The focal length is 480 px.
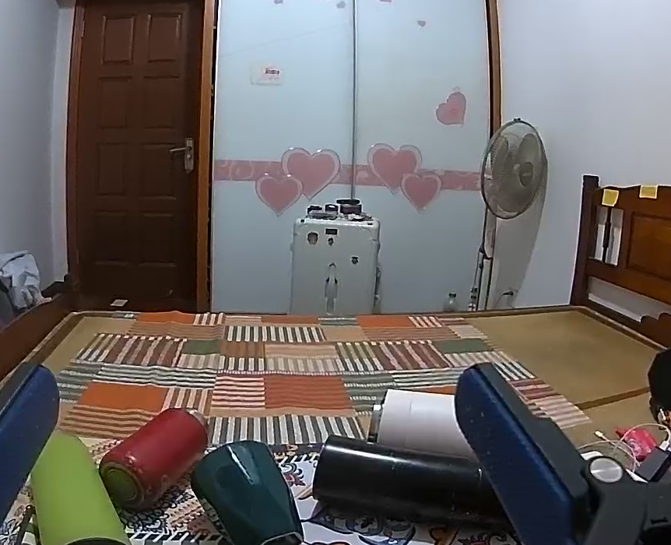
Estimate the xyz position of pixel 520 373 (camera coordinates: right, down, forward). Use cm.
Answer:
(49.1, 26.7, 117.8)

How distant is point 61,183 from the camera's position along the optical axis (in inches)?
102.86

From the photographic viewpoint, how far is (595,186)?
170.9cm

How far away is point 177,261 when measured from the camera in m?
2.870

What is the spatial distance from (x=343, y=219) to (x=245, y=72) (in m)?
0.879

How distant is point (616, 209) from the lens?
62.60 inches

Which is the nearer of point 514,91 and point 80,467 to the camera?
point 80,467

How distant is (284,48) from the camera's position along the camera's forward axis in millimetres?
2169

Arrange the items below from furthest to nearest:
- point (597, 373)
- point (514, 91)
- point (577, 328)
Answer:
point (514, 91) > point (577, 328) > point (597, 373)

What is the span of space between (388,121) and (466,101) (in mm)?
471

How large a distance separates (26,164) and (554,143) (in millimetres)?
2714

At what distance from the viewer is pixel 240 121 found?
221.0 centimetres

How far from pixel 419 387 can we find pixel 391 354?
21.7 centimetres

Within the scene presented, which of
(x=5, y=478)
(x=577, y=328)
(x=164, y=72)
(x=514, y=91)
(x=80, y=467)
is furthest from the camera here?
(x=164, y=72)

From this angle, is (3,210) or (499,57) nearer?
(3,210)

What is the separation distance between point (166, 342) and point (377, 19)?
6.236 ft

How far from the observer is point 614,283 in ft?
5.262

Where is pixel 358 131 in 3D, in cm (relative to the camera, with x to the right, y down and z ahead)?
(12.5, -69.5, 232.2)

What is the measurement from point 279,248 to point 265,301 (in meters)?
0.281

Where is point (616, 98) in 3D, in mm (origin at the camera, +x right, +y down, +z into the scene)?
(1118, -625, 1534)

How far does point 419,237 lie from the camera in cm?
248.5

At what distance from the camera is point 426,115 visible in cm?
236.8

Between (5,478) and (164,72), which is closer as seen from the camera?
(5,478)
